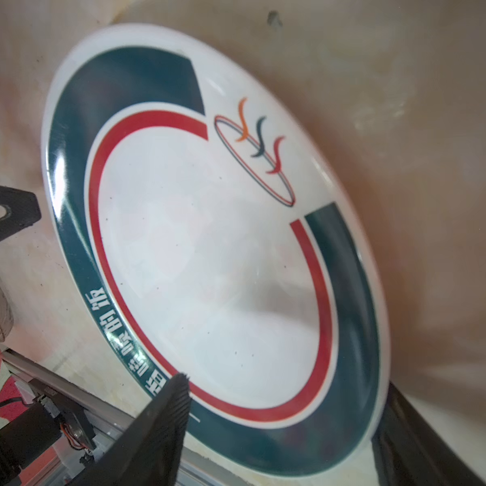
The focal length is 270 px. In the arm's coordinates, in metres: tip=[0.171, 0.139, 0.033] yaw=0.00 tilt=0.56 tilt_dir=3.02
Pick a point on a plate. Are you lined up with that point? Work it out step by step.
Plate: pixel (213, 240)
Spot straight below the gripper: (288, 363)
Error right in the picture ≈ -0.033 m
Error up in the picture ≈ 0.040 m
Picture right, in the arm's axes = (cos(yaw), sin(yaw)) = (cos(0.00), sin(0.00)) = (1.000, 0.000)
Picture up, in the arm's axes = (-sin(yaw), cos(yaw)) = (0.000, 1.000)
Move = error right × picture right + error up × picture up = -0.033 × (1.000, 0.000) + 0.040 × (0.000, 1.000) = (-0.033, 0.040) m
Target = tip + move = (0.171, 0.139) + (-0.033, 0.040) = (0.138, 0.179) m
Distance to move = √((-0.033)² + 0.040²) = 0.052 m
Lined up (within 0.02 m)? 0.052 ≥ 0.02, so no
